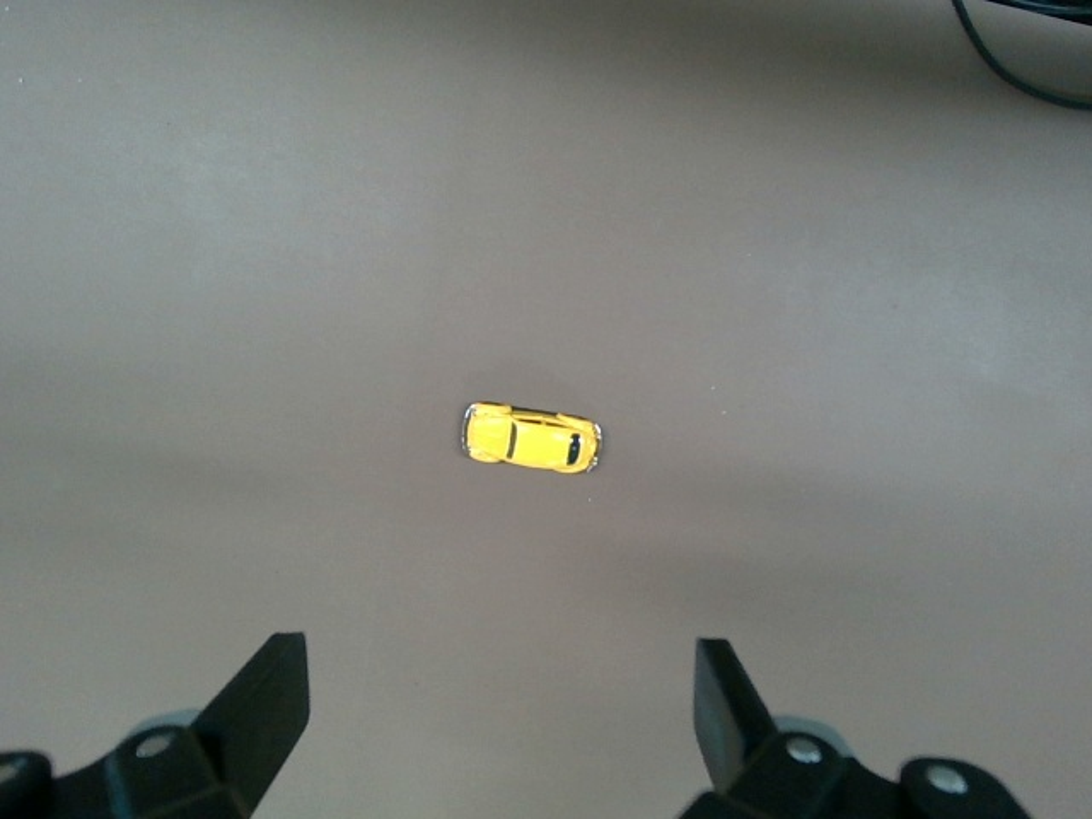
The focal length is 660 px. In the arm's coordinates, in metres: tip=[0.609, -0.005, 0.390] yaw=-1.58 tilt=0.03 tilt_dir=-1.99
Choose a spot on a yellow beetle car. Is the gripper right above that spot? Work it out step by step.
Yellow beetle car: at (502, 434)
Going straight down, the gripper lands at: (521, 431)
Gap right in the picture ≈ -0.015 m
Gap up in the picture ≈ -0.002 m
Picture right, in the arm's axes = (cos(yaw), sin(yaw)) = (cos(-1.58), sin(-1.58)) = (-0.009, -1.000)
Picture up, in the arm's axes = (-sin(yaw), cos(yaw)) = (1.000, -0.009)
Move = gap right × picture right + gap up × picture up = -0.015 × (-0.009, -1.000) + (-0.002) × (1.000, -0.009) = (-0.002, 0.015) m
Target = tip + move = (0.609, -0.005) + (-0.002, 0.015) = (0.607, 0.010) m
Distance to move = √((-0.002)² + 0.015²) = 0.015 m
Lined up (within 0.02 m)? 0.015 < 0.02, so yes
